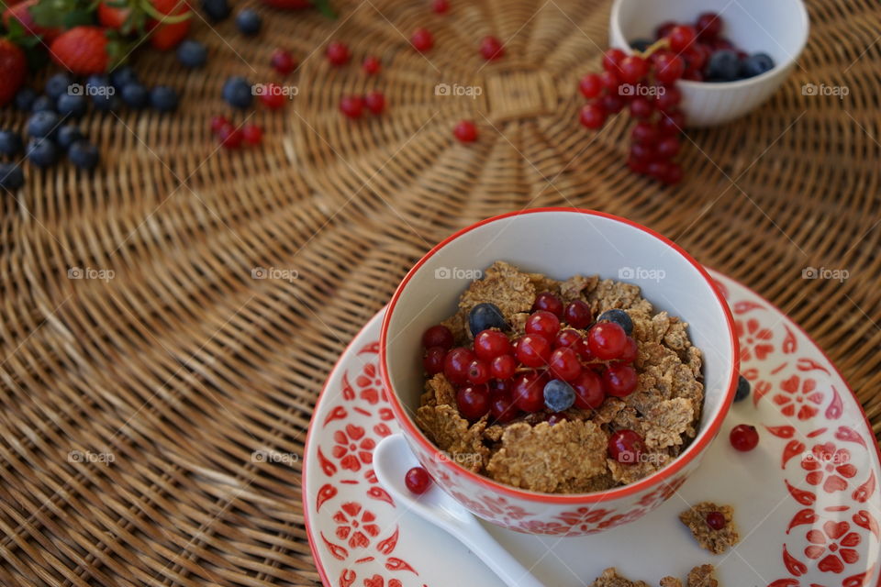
Query: Give me the depth of the white cereal bowl at <558, 260>.
Result: 45.6 centimeters
Query: Need to know if the red strawberry at <82, 49> is further from the camera than the bowl of cereal with berries at <559, 368>.
Result: yes
Query: What's the depth of the spot at <393, 127> in this frame?
Result: 59.8 centimeters
Query: What is the distance between the camera and the spot at <493, 425>?
Result: 41.2 centimeters
Query: How far apart are the white cereal bowl at <558, 260> and the bowl of cereal with berries at <559, 368> in real space, point to point?
Result: 6.9 centimeters
